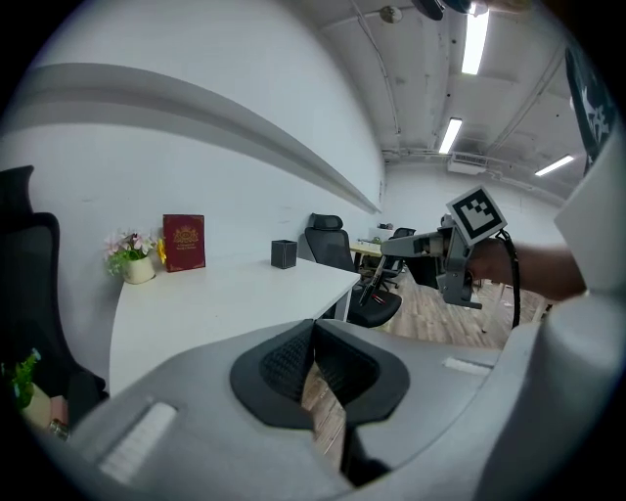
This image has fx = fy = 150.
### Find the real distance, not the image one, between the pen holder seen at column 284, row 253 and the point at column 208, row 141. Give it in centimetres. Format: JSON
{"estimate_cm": 64.5}

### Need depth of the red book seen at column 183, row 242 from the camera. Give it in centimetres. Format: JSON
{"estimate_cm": 46.0}

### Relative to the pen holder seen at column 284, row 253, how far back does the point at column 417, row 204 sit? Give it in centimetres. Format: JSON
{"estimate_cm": 293.5}

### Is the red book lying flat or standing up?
Standing upright

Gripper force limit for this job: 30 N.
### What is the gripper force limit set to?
30 N

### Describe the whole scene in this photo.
A fisheye view shows an office with white walls, a white desk and black office chairs on a wood-look floor. On the desk are a potted plant with flowers, a dark red book and a dark square holder. A gripper fills the bottom of the view, and on the right an arm is near another gripper device with a black and white marker.

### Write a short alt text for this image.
Wide-angle gripper view of a white office desk with a few items on it.

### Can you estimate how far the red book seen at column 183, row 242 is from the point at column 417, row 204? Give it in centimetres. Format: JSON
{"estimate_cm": 476.4}

